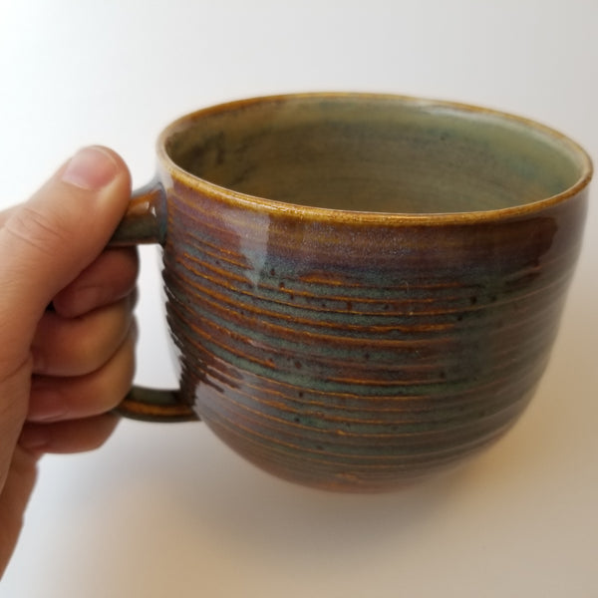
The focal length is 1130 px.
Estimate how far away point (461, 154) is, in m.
0.38
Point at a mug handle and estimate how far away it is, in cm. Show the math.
Position in the image: (146, 233)
Edge pixels: (142, 187), (155, 421)
Apparent size = √((155 - 142)² + (421 - 187)²) = 234 px
Actual size ≈ 6.5 cm
Distance from the camera = focal length · actual size / apparent size = 1130 · 6.5 / 234 = 31.4 cm
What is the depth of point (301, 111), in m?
0.38
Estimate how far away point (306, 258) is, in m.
0.27
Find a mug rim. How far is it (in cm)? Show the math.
Position in the image: (372, 214)
Edge pixels: (159, 154), (590, 175)
Apparent size = √((590 - 159)² + (175 - 154)²) = 432 px
Actual size ≈ 10.6 cm
Distance from the camera = focal length · actual size / apparent size = 1130 · 10.6 / 432 = 27.7 cm
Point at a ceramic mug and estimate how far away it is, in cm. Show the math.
Position in the image: (360, 277)
Edge pixels: (168, 313), (579, 241)
Apparent size = √((579 - 168)² + (313 - 241)²) = 417 px
Actual size ≈ 10.8 cm
Distance from the camera = focal length · actual size / apparent size = 1130 · 10.8 / 417 = 29.3 cm
